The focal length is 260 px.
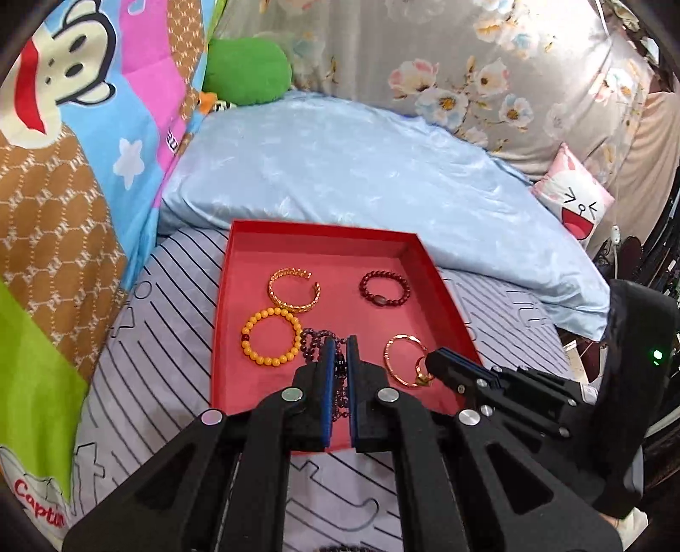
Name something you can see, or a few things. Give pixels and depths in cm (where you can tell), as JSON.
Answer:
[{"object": "red tray", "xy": [433, 288], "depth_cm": 30.2}, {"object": "dark red bead bracelet", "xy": [385, 287]}, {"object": "dark bead necklace", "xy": [314, 341]}, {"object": "small gold ring", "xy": [421, 373]}, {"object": "orange bead bracelet", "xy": [270, 343]}, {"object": "thin gold bangle", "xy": [403, 361]}]

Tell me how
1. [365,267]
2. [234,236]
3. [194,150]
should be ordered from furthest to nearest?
[194,150]
[365,267]
[234,236]

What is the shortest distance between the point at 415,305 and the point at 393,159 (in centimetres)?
39.2

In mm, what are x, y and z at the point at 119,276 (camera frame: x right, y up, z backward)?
(-246, 0, -215)

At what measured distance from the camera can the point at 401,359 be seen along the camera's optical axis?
26.1cm

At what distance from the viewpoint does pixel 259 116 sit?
58.2cm

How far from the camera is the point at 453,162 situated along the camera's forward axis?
28.17 inches

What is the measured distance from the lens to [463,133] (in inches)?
36.66

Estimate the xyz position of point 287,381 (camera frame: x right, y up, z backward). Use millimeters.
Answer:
(-47, -95, -218)

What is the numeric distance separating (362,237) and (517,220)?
0.51m

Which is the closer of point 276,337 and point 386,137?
point 276,337

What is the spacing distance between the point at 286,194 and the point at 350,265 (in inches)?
5.26

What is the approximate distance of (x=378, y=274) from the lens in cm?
33.5

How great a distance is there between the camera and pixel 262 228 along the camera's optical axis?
290 millimetres

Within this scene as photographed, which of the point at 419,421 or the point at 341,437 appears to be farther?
the point at 341,437

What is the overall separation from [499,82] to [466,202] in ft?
2.39

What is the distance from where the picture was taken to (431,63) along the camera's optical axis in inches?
27.05

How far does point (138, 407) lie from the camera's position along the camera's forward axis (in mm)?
156
